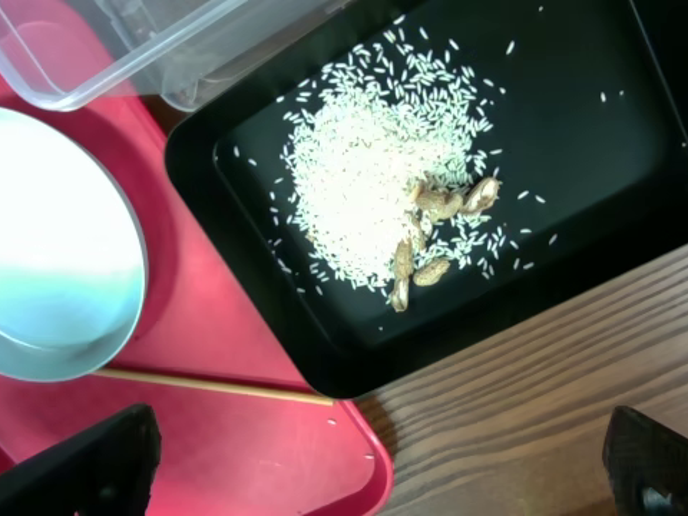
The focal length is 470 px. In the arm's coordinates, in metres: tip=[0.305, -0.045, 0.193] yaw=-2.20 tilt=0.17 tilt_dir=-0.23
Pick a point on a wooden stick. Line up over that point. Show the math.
Wooden stick: at (228, 387)
Spot straight below the gripper: (404, 227)
Gap right in the image ≈ -0.125 m
Gap up in the image ≈ -0.123 m
Image right, in the arm's axes = (cos(yaw), sin(yaw)) = (cos(-2.20), sin(-2.20)) = (-0.589, -0.808)
Image up, in the arm's axes = (-sin(yaw), cos(yaw)) = (0.808, -0.589)
Move = gap right · image right + gap up · image up = -0.125 · (-0.589, -0.808) + (-0.123) · (0.808, -0.589) = (-0.026, 0.173) m
Goal = tip + move = (0.305, -0.045) + (-0.026, 0.173) = (0.279, 0.128) m
Length of the move = √((-0.026)² + 0.173²) = 0.175 m
Lined up already (within 0.02 m)? 0.175 ≥ 0.02, so no
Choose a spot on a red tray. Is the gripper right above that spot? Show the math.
Red tray: at (263, 456)
Spot straight below the gripper: (404, 227)
Gap right in the image ≈ -0.105 m
Gap up in the image ≈ -0.184 m
Image right, in the arm's axes = (cos(yaw), sin(yaw)) = (cos(-2.20), sin(-2.20)) = (-0.589, -0.808)
Image up, in the arm's axes = (-sin(yaw), cos(yaw)) = (0.808, -0.589)
Move = gap right · image right + gap up · image up = -0.105 · (-0.589, -0.808) + (-0.184) · (0.808, -0.589) = (-0.087, 0.193) m
Goal = tip + move = (0.305, -0.045) + (-0.087, 0.193) = (0.218, 0.148) m
Length of the move = √((-0.087)² + 0.193²) = 0.212 m
Lined up (within 0.02 m)? 0.212 ≥ 0.02, so no
